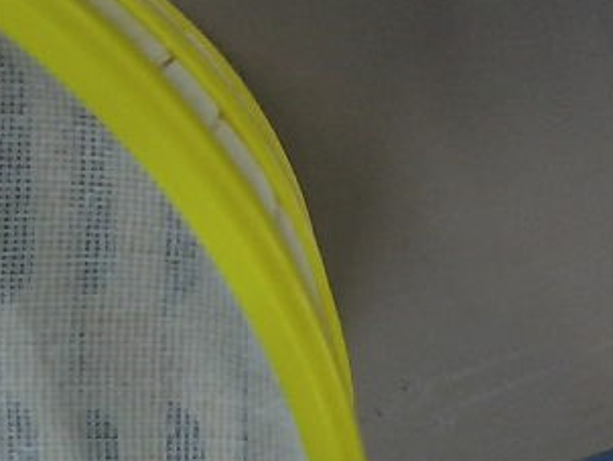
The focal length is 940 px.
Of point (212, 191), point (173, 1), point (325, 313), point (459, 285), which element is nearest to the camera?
point (212, 191)

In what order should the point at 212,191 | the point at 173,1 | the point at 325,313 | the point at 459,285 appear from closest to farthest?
the point at 212,191
the point at 325,313
the point at 173,1
the point at 459,285

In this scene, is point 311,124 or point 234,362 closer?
point 234,362

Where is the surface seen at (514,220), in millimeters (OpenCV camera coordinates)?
(53, -3, 246)

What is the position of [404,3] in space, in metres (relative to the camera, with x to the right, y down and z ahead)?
(0.024, -0.055, 0.232)

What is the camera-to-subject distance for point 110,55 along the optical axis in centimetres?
11.3

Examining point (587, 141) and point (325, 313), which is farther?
point (587, 141)

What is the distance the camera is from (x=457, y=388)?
0.256 meters

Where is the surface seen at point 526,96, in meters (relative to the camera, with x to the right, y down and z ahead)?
(0.055, -0.033, 0.239)

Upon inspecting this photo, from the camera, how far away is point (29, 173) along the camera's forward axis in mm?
150

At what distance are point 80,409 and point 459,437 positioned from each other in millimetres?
131

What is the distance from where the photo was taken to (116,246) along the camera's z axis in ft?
0.502

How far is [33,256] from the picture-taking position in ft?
0.502

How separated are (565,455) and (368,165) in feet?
0.322

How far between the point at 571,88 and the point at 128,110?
0.155 meters

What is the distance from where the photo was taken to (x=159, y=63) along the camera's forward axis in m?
0.123

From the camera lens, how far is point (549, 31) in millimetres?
236

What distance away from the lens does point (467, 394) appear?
25.7 cm

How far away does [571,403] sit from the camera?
25.9 cm

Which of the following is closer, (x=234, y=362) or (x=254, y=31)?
(x=234, y=362)

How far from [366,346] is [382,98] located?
0.215 feet

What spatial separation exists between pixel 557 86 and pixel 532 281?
5.1cm
